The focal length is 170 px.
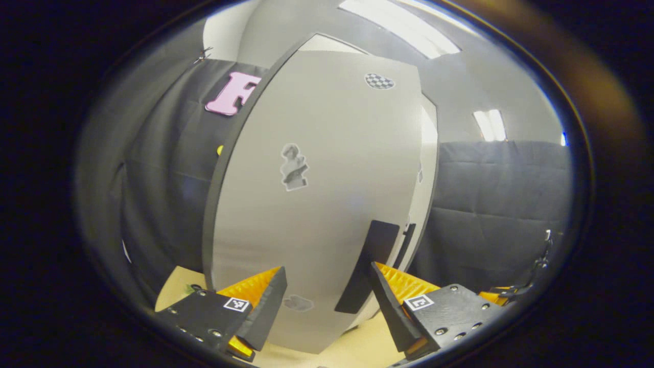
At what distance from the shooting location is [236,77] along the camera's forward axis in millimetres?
609

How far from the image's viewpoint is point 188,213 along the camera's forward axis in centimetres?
54.9

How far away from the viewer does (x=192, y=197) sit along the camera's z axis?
560mm

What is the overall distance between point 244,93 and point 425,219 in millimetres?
1027

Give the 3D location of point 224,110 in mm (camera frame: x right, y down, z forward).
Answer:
(-516, -427, 616)

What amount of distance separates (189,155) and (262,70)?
70.5 cm

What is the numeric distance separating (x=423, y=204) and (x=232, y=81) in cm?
107.9

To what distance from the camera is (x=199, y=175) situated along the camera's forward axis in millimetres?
575

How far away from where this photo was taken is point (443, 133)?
1134 millimetres

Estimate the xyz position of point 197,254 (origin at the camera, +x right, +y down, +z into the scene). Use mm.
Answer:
(-670, 404, 569)

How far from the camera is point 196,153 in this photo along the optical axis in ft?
1.846

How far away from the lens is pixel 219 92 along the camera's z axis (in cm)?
58.3

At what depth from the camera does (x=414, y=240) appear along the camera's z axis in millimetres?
392

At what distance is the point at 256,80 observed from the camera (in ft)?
2.221

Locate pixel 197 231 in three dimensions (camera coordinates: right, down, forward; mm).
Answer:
(-628, 252, 576)

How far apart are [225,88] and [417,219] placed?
106.9 centimetres
